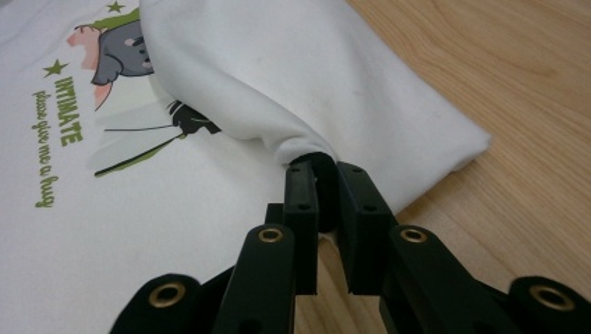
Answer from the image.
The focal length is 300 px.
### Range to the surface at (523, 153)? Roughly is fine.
14 centimetres

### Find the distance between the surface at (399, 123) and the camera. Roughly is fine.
13 centimetres

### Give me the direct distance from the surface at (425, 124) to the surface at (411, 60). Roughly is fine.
6 centimetres

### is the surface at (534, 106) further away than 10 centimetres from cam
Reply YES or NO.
YES

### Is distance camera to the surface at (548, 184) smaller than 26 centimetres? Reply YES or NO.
YES

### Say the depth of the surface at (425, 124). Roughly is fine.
13 centimetres

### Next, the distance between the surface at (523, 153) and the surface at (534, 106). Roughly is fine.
3 centimetres

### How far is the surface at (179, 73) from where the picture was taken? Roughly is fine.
16 centimetres

